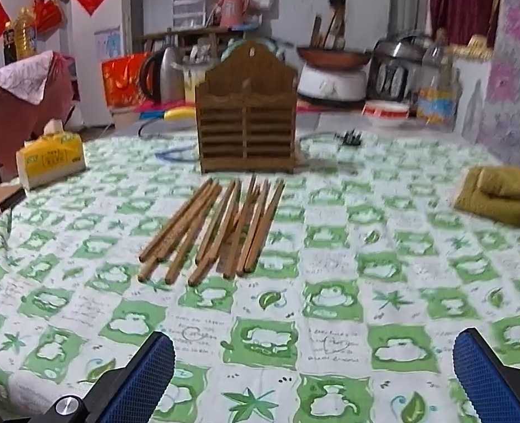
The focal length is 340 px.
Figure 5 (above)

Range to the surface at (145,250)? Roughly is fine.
295 millimeters.
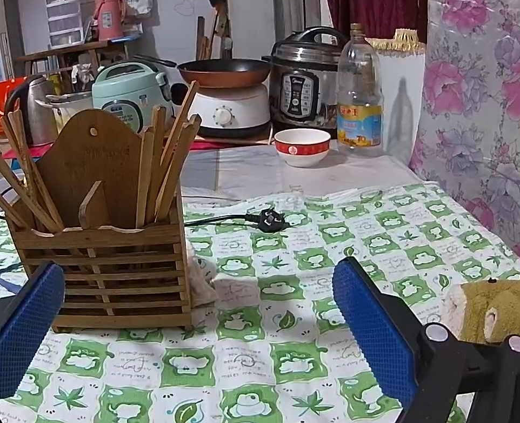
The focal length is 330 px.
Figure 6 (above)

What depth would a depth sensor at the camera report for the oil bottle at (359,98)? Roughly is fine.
689 millimeters.
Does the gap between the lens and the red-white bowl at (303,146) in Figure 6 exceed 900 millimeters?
No.
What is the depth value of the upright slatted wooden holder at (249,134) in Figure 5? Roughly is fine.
494 millimeters.
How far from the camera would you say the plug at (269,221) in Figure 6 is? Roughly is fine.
449 millimeters.
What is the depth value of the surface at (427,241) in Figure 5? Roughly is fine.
313 millimeters.
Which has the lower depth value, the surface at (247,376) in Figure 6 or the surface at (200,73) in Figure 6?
The surface at (247,376) in Figure 6.
